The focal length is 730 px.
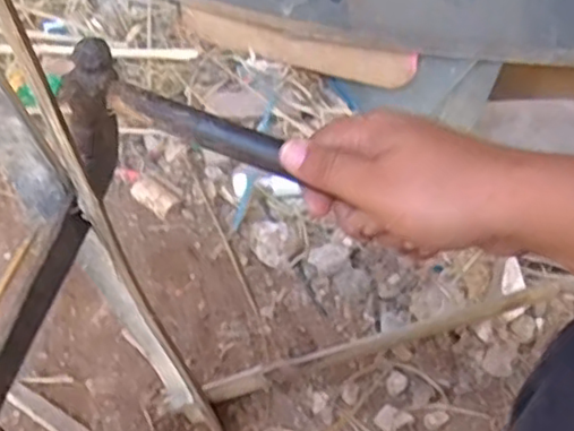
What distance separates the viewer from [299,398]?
817 mm

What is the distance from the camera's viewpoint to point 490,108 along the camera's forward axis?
2.906 ft

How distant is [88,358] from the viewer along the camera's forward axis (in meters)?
0.884

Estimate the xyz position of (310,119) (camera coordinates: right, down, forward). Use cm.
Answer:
(3.4, -13.7, 103.4)

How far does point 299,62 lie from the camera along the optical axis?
1056mm

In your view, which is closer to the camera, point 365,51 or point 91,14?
point 365,51

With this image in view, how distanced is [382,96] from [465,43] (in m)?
0.161

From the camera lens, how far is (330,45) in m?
0.977

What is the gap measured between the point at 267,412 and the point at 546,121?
0.462 meters

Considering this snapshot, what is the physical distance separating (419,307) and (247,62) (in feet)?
1.531

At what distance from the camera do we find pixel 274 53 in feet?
3.520

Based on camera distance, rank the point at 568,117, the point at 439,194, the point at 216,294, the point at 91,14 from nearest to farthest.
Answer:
the point at 439,194, the point at 568,117, the point at 216,294, the point at 91,14

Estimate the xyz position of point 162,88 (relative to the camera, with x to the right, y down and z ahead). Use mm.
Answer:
(-188, -191, 1093)

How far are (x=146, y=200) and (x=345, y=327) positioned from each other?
0.336m

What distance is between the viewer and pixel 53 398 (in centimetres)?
84.1

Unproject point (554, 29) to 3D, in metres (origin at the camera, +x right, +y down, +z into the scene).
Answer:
(0.285, -0.198, 0.771)

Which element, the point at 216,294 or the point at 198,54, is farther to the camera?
the point at 198,54

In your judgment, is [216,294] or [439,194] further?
[216,294]

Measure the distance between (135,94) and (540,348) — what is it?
0.594m

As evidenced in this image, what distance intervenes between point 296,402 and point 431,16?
1.554ft

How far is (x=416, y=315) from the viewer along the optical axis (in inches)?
33.75

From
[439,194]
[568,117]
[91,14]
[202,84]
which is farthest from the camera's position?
[91,14]

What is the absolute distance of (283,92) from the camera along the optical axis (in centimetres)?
105.5
